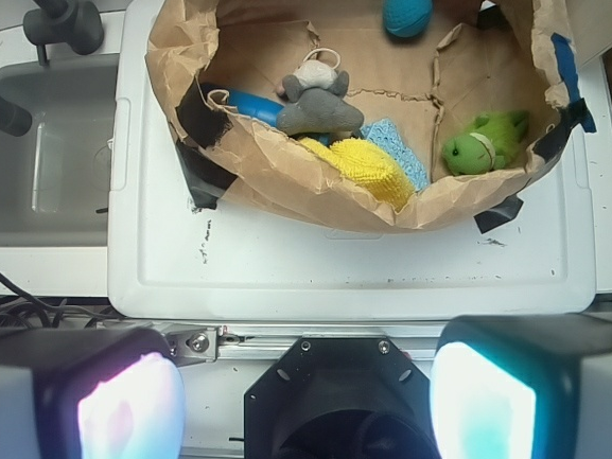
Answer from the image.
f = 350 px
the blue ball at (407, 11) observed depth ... 265 mm
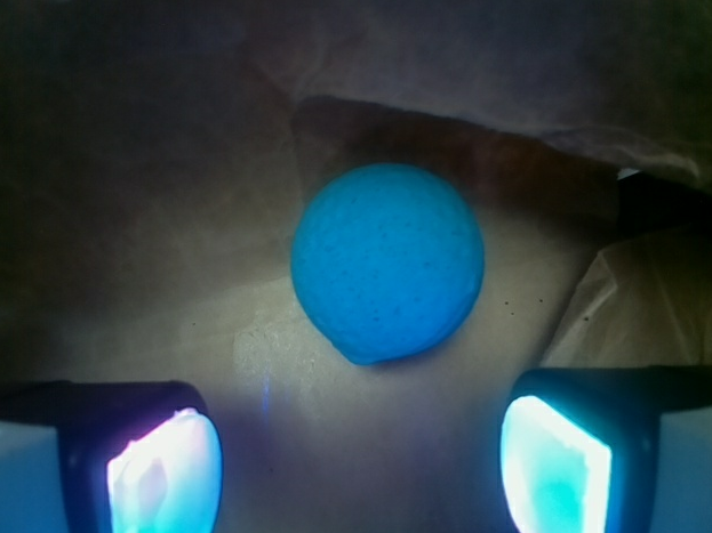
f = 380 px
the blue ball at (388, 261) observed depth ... 66 mm
